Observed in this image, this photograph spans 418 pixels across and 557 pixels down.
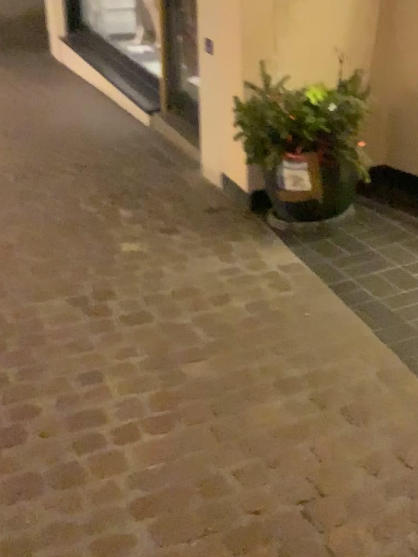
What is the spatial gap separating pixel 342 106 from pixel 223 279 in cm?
84

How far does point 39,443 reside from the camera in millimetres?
2354

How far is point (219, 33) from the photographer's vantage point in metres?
3.68

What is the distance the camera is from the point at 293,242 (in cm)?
354

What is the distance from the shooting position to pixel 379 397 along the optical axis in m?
2.43

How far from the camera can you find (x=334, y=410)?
2390 mm

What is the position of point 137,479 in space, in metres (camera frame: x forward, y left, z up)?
(2.18, 0.17, -0.49)

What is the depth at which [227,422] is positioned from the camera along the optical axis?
2379 millimetres

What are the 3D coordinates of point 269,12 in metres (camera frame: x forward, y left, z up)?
(3.64, -0.25, 1.13)

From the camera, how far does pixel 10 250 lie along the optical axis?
3.67m

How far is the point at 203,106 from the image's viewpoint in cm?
394

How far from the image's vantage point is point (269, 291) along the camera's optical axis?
10.3 feet

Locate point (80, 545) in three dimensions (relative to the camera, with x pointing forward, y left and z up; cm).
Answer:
(198, 28, -58)

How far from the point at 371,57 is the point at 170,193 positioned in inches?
45.8
